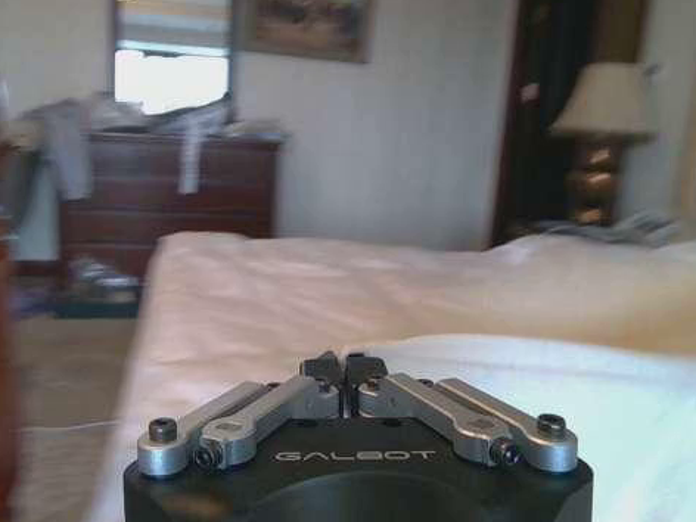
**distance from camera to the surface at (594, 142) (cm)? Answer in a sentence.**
Along the camera's viewing axis, the surface at (594, 142) is 269.7 cm out.

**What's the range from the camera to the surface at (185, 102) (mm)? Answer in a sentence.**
From where the picture was taken, the surface at (185, 102) is about 3288 mm away.

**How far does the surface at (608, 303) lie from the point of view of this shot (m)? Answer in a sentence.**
From where the picture was taken, the surface at (608, 303) is about 1.371 m away.

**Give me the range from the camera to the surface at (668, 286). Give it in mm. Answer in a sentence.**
Relative to the camera, the surface at (668, 286) sits at a depth of 1358 mm.

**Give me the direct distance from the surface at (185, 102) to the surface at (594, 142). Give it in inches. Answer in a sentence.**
Measured in 3D, the distance from the surface at (185, 102) to the surface at (594, 142) is 86.0 in.

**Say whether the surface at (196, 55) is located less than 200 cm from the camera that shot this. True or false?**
False.

